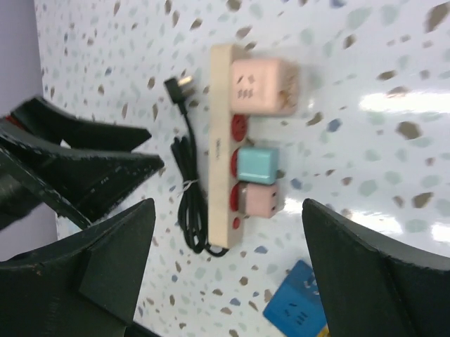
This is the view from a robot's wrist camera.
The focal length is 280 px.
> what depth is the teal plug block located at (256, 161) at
Around 32.6 centimetres.
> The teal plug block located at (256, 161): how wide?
Around 4.7 centimetres.
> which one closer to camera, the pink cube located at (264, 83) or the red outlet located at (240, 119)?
The pink cube.
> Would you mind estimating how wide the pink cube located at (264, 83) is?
Around 7.2 centimetres.
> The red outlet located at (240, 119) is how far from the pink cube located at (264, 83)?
Around 6.6 centimetres.
